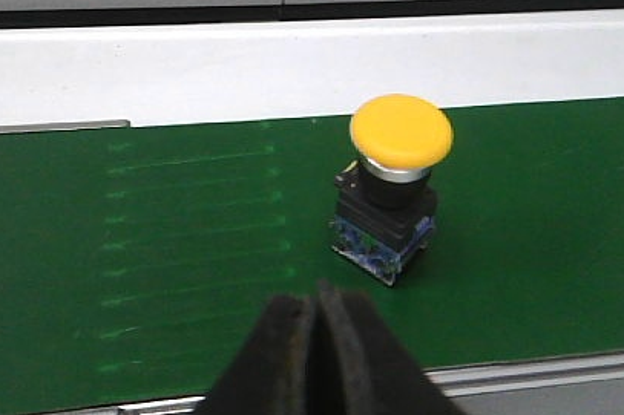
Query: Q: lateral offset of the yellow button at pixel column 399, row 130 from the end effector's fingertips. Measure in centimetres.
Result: Around 3.6 cm to the right.
